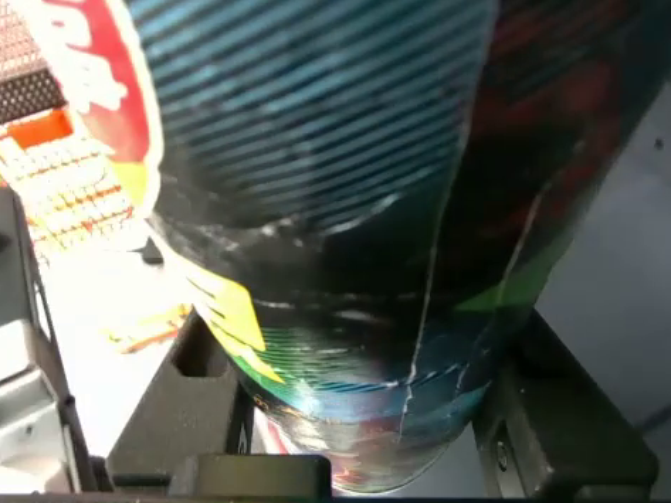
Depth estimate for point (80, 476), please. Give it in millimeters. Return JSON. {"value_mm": 360}
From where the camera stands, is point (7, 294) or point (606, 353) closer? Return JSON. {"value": "point (606, 353)"}
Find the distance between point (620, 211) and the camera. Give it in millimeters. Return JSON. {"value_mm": 332}
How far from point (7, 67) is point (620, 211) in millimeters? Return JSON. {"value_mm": 703}
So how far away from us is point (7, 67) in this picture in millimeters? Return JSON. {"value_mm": 581}
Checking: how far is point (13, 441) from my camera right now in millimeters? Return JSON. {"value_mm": 364}
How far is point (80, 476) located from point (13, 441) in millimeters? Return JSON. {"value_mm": 63}
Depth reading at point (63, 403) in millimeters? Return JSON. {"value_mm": 387}
